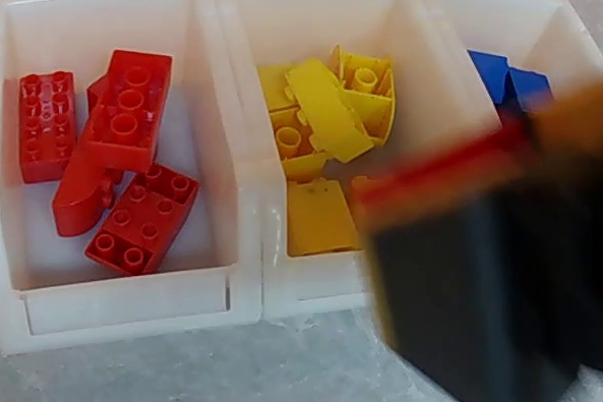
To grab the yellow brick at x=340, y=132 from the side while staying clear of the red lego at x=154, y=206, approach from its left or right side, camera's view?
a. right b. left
a. right
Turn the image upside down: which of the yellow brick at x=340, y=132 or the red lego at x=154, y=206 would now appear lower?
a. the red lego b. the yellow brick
b. the yellow brick
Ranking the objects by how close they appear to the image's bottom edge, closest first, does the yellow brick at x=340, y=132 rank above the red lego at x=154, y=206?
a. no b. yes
a. no
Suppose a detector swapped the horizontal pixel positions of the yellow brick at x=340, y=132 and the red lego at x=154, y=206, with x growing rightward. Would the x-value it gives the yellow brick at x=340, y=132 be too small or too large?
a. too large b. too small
b. too small
